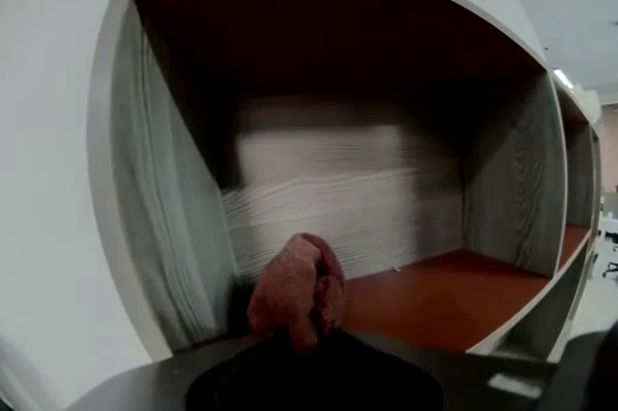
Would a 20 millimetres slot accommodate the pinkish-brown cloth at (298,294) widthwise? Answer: no
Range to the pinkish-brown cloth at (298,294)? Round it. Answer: About 9 centimetres.
